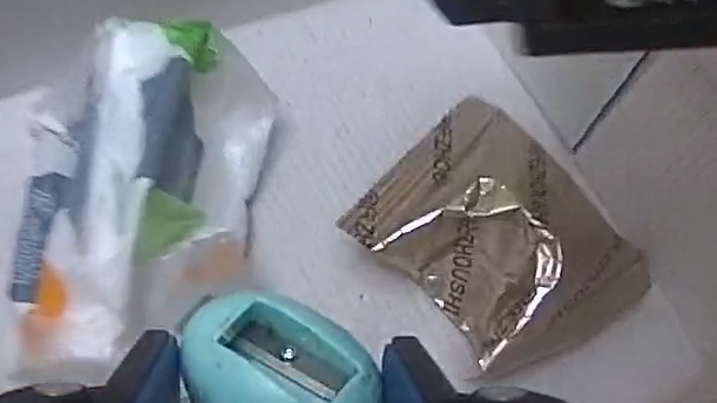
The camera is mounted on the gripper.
Edge to edge, how wide is the foil packet at <478, 216>? [mm] Reply in plain English. -> My estimate is 59 mm.
Compute the real length of the foil packet at <478, 216>. [mm] Reply in plain English. -> around 87 mm
Give the depth of the foil packet at <478, 216> relative to the camera. [mm] Reply in plain English. -> I'd say 263 mm.
